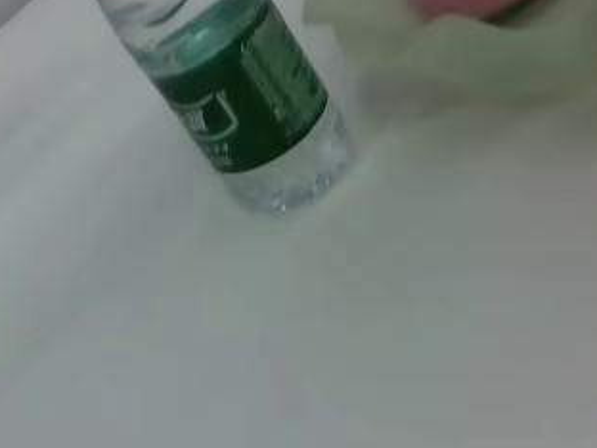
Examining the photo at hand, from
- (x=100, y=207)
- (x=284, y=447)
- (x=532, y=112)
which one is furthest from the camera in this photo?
(x=100, y=207)

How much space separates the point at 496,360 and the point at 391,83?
193 millimetres

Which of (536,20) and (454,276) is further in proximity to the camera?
(536,20)

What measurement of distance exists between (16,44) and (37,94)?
109 millimetres

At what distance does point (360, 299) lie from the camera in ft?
1.41

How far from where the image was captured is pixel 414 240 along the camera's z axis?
1.443 ft

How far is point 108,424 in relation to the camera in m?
0.45

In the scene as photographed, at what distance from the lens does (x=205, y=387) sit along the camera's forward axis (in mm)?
438

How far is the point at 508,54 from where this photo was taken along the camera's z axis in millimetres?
424

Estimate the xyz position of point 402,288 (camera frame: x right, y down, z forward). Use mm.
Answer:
(38, 23, 422)

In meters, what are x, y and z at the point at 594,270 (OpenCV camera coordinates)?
(0.095, 0.015, 0.381)

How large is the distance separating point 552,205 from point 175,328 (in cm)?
16.1

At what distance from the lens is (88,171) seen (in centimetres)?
62.7

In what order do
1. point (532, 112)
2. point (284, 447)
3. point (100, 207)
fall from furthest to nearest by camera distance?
point (100, 207)
point (532, 112)
point (284, 447)

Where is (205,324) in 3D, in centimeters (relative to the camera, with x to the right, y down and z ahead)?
(-3.8, 4.1, 46.8)

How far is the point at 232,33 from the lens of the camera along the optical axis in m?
0.44

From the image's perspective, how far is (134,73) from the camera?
0.69 m

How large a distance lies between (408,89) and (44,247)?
20.3 cm

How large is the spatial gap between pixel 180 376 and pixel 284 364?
5.0 cm

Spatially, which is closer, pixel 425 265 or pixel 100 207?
pixel 425 265

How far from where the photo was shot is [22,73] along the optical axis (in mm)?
794

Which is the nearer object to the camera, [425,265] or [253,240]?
[425,265]

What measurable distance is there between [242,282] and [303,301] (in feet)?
0.13
